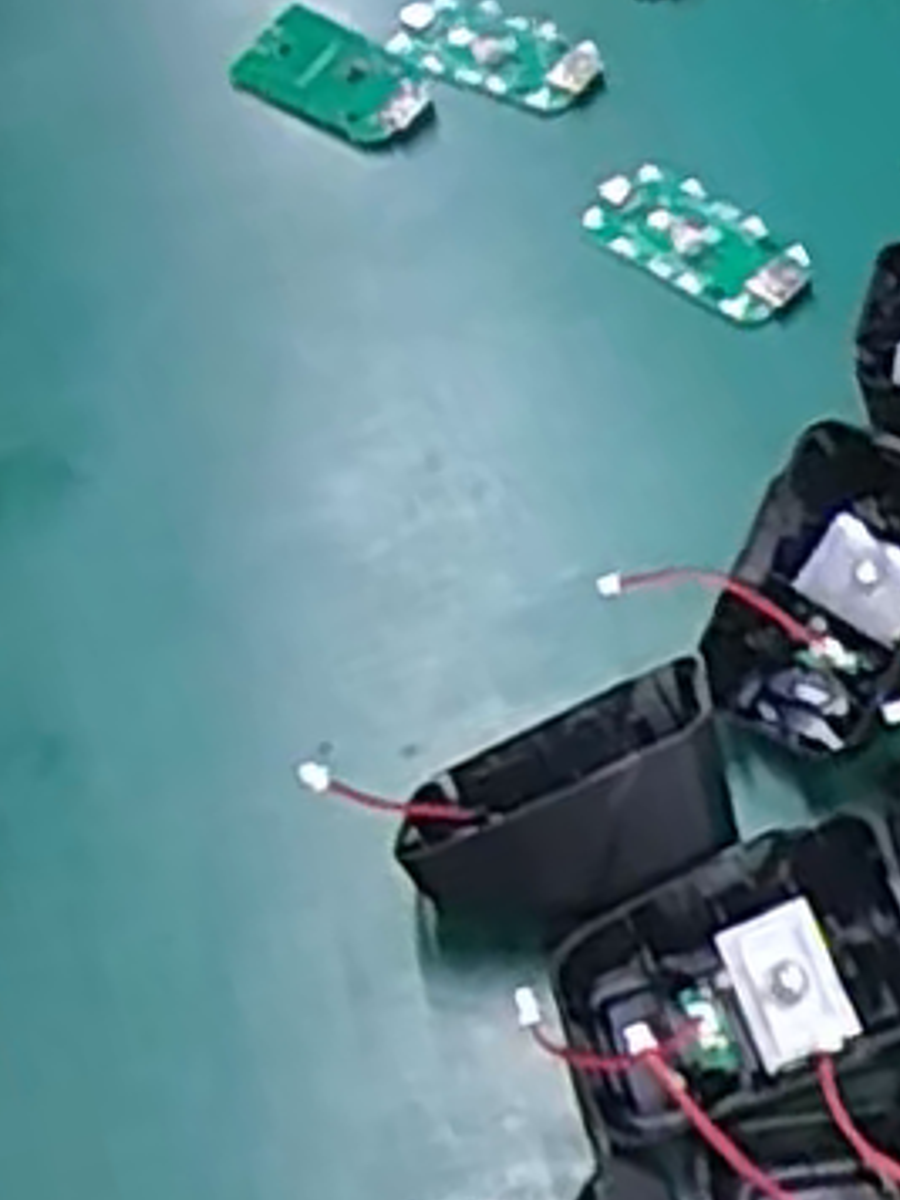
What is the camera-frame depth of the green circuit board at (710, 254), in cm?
52.8
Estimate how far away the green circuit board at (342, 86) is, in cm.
58.7
